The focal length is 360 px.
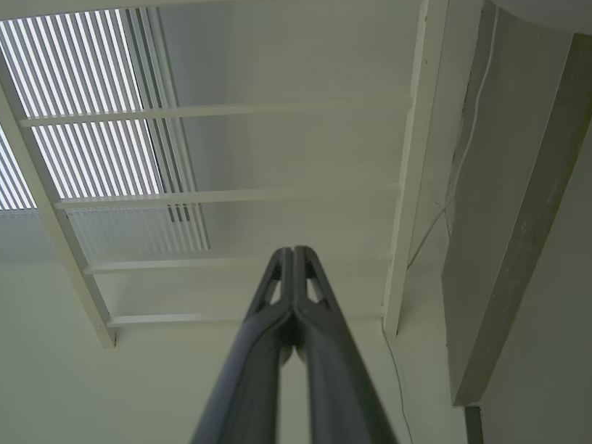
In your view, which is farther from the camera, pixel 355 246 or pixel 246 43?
pixel 355 246

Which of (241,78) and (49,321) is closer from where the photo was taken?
(241,78)

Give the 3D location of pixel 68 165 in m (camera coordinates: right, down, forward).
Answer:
(-0.543, -0.135, 0.820)

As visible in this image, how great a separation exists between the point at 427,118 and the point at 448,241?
43.2 cm

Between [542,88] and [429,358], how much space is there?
749 mm

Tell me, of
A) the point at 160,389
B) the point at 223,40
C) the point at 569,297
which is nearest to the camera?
the point at 569,297

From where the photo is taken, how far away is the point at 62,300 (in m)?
1.099

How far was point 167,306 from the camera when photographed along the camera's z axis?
3.473 ft

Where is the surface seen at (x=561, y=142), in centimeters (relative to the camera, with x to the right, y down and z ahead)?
(44.9, -13.4, 60.5)

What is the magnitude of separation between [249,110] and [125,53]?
0.297 meters

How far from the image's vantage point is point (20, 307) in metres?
1.097

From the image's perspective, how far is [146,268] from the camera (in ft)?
2.917

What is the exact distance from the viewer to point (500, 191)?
2.422 ft

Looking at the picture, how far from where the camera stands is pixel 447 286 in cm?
102.4

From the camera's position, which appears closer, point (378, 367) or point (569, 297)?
point (569, 297)

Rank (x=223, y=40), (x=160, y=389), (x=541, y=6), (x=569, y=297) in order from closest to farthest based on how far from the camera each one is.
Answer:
(x=541, y=6)
(x=569, y=297)
(x=223, y=40)
(x=160, y=389)

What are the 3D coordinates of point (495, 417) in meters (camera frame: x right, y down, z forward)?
(0.523, 0.511, 0.914)

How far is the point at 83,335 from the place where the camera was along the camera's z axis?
41.69 inches

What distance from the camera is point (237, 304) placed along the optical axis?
41.77 inches

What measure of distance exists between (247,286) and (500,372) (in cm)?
71.1

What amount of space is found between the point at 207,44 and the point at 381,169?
553 mm

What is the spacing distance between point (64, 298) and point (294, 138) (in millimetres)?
895

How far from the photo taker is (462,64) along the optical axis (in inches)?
34.16
